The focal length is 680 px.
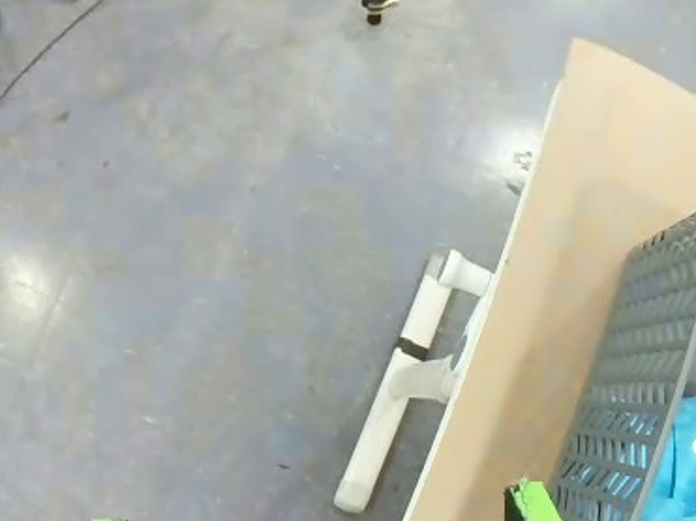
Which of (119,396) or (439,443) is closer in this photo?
(439,443)

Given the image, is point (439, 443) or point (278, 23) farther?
point (278, 23)

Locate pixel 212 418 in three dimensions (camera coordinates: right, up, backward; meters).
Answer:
(-0.254, -0.296, -1.235)

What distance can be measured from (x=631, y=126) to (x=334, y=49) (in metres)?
1.02

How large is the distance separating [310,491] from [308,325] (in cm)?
31.8

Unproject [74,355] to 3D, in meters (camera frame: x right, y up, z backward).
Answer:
(-0.531, -0.178, -1.234)

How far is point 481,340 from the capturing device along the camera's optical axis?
1.379ft

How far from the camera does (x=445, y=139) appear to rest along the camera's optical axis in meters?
1.38

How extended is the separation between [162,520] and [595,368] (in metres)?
1.02

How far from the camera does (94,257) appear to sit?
4.171ft

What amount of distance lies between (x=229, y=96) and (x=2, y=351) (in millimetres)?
692

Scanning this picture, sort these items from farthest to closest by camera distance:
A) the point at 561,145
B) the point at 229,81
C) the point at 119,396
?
the point at 229,81 > the point at 119,396 > the point at 561,145

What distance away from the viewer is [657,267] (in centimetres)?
37.9

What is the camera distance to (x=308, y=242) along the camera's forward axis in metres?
1.31

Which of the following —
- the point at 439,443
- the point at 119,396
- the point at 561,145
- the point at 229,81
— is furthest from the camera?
the point at 229,81

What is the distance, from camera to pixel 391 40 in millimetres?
1408

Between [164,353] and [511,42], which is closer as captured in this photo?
[164,353]

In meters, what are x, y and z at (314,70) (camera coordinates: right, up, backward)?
(-0.069, 0.398, -1.380)

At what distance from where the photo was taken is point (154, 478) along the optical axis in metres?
1.20

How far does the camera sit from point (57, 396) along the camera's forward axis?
1.22m

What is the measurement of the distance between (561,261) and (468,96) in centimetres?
103.0

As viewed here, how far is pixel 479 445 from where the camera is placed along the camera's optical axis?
408 millimetres

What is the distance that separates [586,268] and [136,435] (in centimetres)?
101.5
